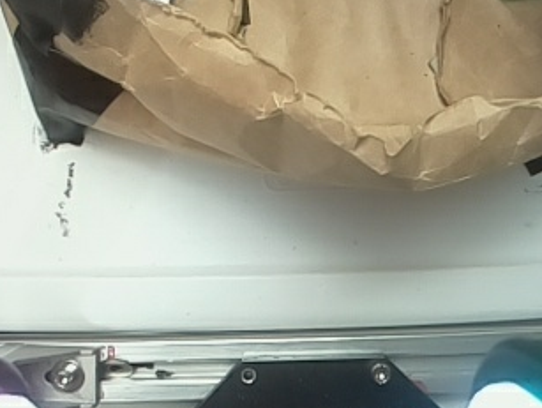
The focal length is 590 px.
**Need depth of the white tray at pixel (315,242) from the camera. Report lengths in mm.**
About 286 mm.

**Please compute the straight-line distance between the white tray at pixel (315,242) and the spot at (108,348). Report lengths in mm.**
About 113 mm.

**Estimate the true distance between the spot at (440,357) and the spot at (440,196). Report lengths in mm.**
About 78 mm.

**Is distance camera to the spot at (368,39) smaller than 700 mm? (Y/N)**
Y.

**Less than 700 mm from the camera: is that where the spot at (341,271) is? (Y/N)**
Y.

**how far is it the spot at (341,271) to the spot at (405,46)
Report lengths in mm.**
About 116 mm.

